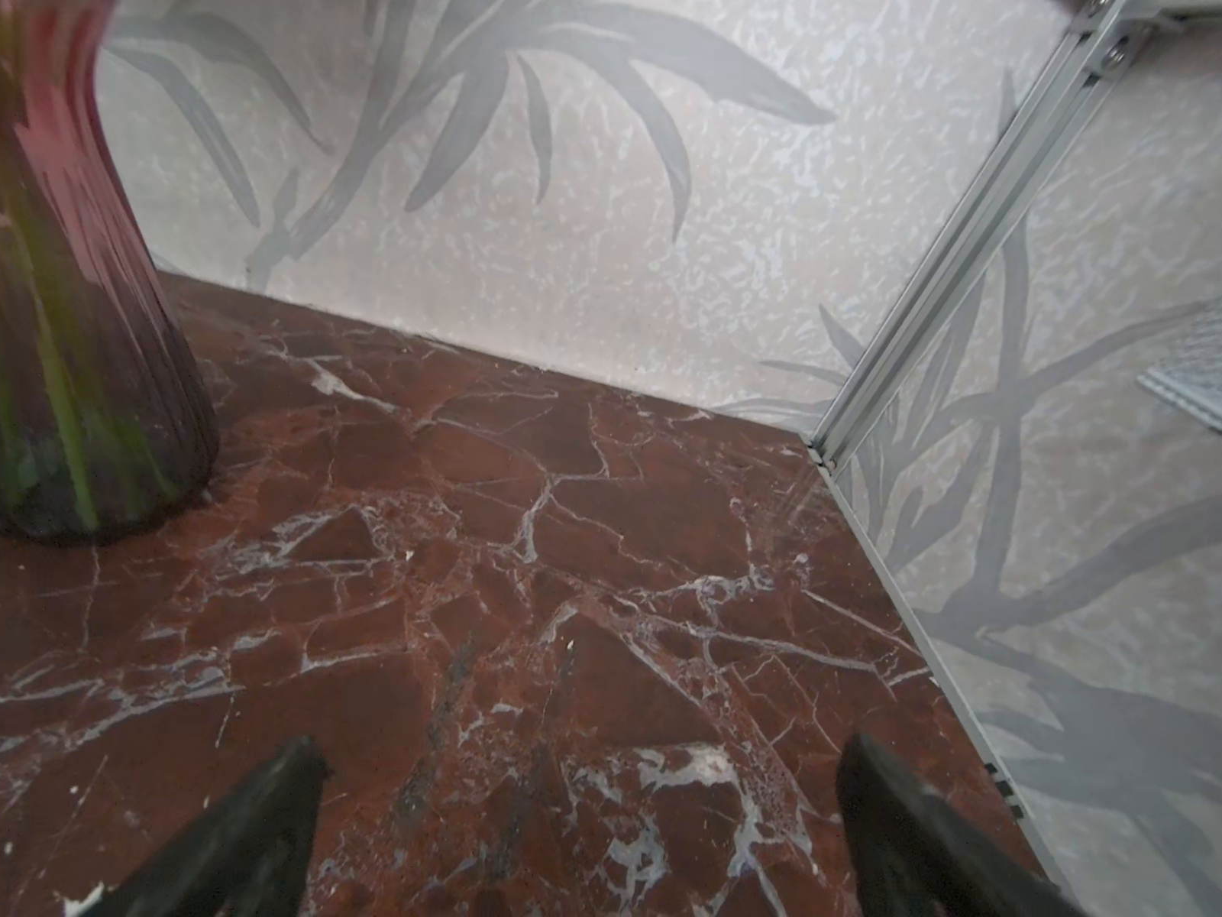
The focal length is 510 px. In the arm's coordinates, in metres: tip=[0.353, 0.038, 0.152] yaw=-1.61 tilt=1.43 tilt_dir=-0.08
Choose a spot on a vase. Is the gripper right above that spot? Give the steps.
Vase: pixel (54, 374)
Where the gripper would land: below the picture
Gap right in the picture ≈ -0.207 m
Gap up in the picture ≈ 0.137 m
Picture right, in the arm's axes = (cos(yaw), sin(yaw)) = (cos(-1.61), sin(-1.61)) = (-0.039, -0.999)
Picture up, in the arm's axes = (-sin(yaw), cos(yaw)) = (0.999, -0.039)
Move = gap right · picture right + gap up · picture up = -0.207 · (-0.039, -0.999) + 0.137 · (0.999, -0.039) = (0.145, 0.201) m
Goal = tip + move = (0.353, 0.038) + (0.145, 0.201) = (0.498, 0.239) m
Distance to move = √(0.145² + 0.201²) = 0.248 m
Lined up (within 0.02 m)? 0.248 ≥ 0.02, so no
